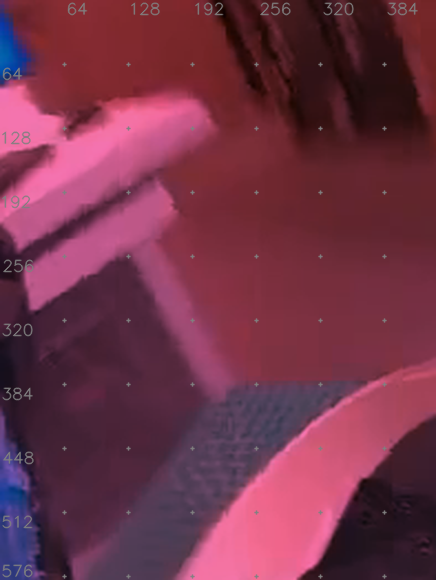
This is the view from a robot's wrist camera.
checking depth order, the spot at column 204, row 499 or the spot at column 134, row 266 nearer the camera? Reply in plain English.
In the depth comparison of the spot at column 204, row 499 and the spot at column 134, row 266, the closer one is the spot at column 204, row 499.
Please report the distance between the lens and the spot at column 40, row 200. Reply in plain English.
Relative to the camera, the spot at column 40, row 200 sits at a depth of 128.2cm.
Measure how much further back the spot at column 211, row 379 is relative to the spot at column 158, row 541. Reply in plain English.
How much farther the spot at column 211, row 379 is than the spot at column 158, row 541 from the camera: 110.9cm.
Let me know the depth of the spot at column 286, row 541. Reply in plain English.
The camera's distance to the spot at column 286, row 541 comes out to 33.8cm.
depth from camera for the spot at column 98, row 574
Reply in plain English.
The camera depth at the spot at column 98, row 574 is 45.5cm.
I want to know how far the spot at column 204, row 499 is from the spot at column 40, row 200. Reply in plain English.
Measured point to point, the spot at column 204, row 499 and the spot at column 40, row 200 are 88.6cm apart.
